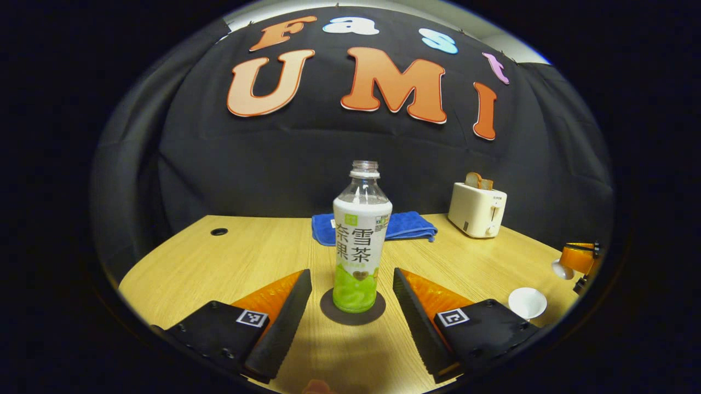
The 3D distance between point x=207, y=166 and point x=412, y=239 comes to two hundred fifty-four millimetres.
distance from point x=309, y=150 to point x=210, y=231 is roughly one hundred forty-seven millimetres
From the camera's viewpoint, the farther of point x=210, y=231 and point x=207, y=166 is point x=207, y=166.
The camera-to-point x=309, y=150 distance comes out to one hundred eighty-two millimetres.
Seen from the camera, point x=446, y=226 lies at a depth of one hundred ninety-eight millimetres.
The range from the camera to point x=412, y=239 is one hundred sixty-three millimetres.
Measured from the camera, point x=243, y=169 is one hundred seventy-three millimetres away.
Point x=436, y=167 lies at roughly two hundred fourteen millimetres from the camera.
